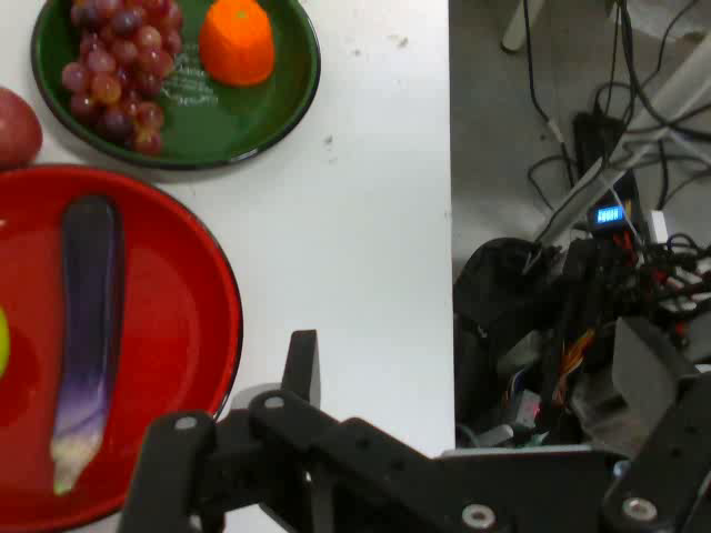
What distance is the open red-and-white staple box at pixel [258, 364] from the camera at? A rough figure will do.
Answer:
This image doesn't seem to have an open red-and-white staple box in it.
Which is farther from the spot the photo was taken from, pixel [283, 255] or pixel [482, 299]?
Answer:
pixel [482, 299]
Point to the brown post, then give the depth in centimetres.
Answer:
I don't see any brown post in this image.
